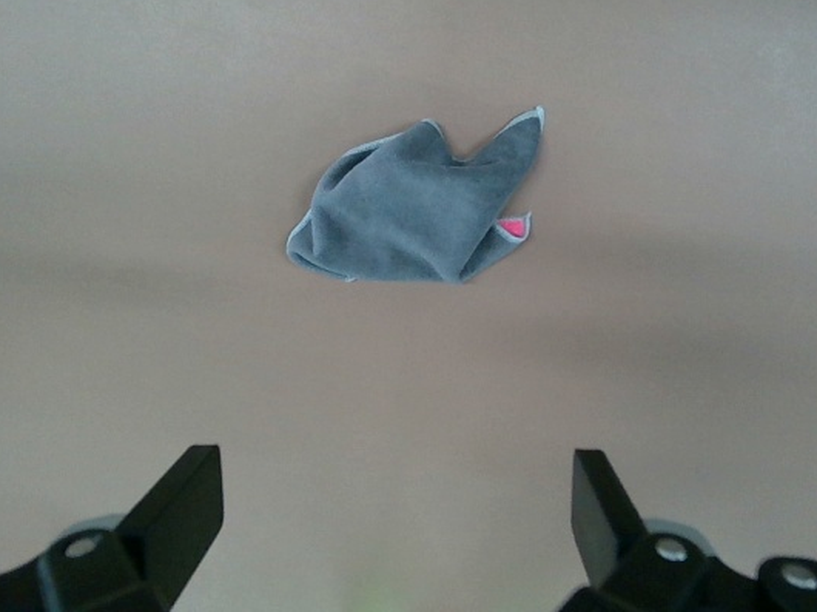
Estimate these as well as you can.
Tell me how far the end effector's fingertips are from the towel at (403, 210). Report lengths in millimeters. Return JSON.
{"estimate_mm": 381}

